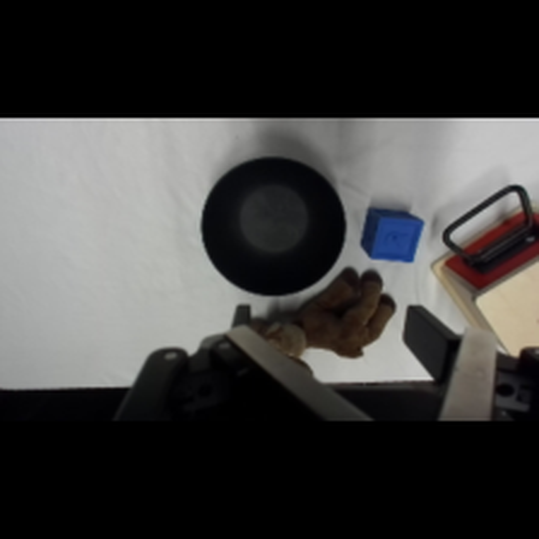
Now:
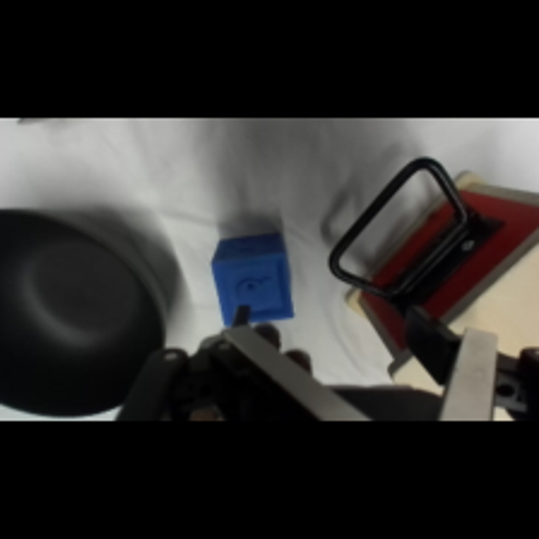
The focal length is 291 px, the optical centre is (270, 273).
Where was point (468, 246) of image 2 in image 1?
[530, 239]
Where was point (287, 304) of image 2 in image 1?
[411, 253]
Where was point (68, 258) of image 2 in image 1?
[273, 197]
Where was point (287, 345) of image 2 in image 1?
[382, 288]
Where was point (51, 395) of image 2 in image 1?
[245, 279]
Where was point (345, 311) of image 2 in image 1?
[427, 273]
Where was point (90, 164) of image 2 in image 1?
[312, 144]
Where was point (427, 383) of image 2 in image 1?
[489, 308]
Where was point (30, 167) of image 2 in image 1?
[276, 137]
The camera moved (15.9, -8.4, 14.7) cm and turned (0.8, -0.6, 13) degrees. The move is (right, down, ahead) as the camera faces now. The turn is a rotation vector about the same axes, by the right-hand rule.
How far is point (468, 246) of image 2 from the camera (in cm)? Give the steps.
Match in image 1: (530, 239)
Lens distortion: small
With the camera's turn undone = (530, 239) rotated by (-0.8, 0.6, -13) degrees = (521, 185)
Parallax in y = 185 - 246 = -61 px
Pixels from centre = 185 - 273 = -88 px
Depth = (focal length × move down - pixels from centre × move ahead) / parallax = (291 × (-8.4) - (-88) × 14.7) / (-61) = (-2444.4 - (-1293.6)) / (-61) = -1150.8 / (-61) = 18.9 cm
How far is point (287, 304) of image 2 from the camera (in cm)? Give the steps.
Match in image 1: (411, 253)
Lens distortion: small
With the camera's turn undone = (411, 253) rotated by (-0.8, 0.6, -13) degrees = (407, 225)
Parallax in x = 407 - 287 = 120 px
Pixels from centre = 407 - 270 = 137 px
Depth = (focal length × move right - pixels from centre × move ahead) / parallax = (291 × 15.9 - 137 × 14.7) / 120 = (4626.9 - 2013.9) / 120 = 2613 / 120 = 21.8 cm
